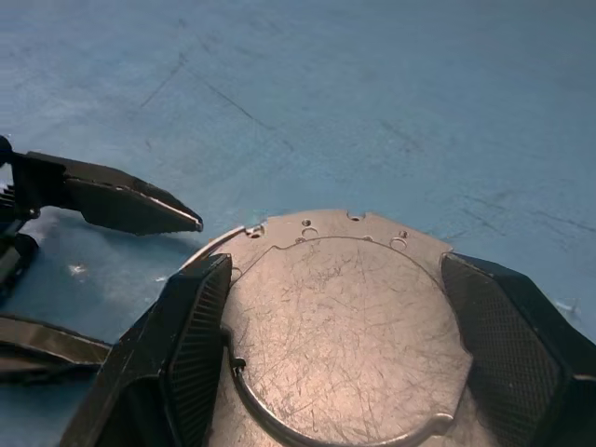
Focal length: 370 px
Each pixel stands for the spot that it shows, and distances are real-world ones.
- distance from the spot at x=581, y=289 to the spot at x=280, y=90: 7.5 inches.
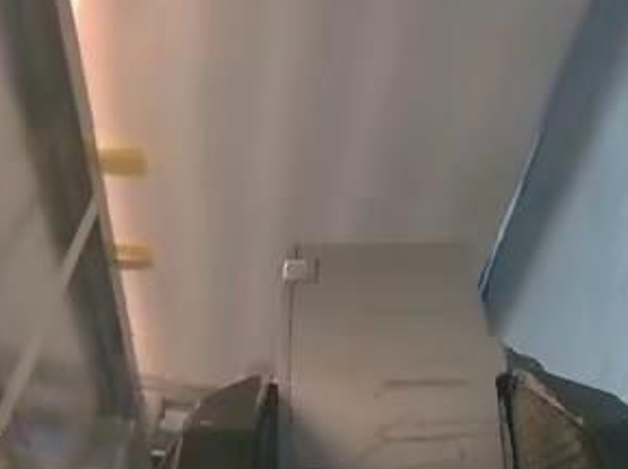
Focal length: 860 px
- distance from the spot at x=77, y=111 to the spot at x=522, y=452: 30.1 inches.
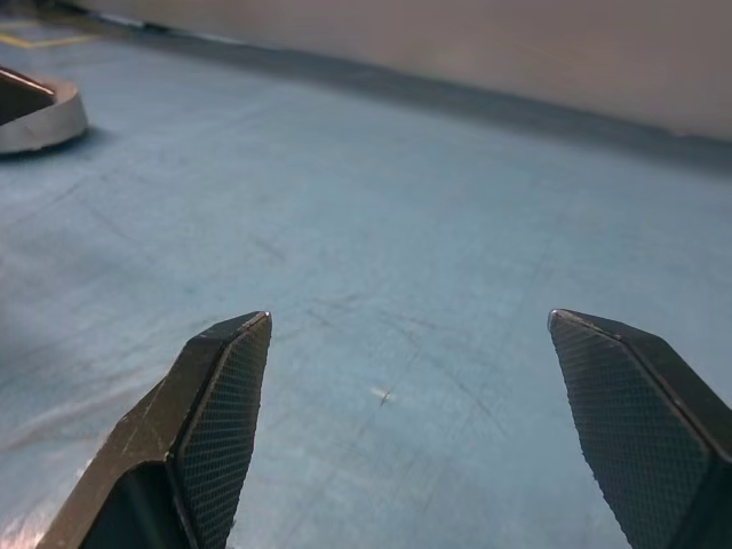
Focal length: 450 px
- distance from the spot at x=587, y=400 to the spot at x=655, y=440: 0.8 inches.
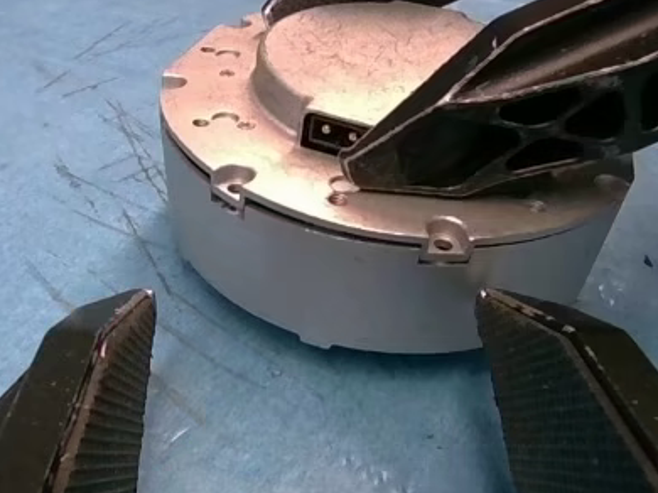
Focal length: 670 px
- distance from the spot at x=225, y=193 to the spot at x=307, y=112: 0.8 inches.
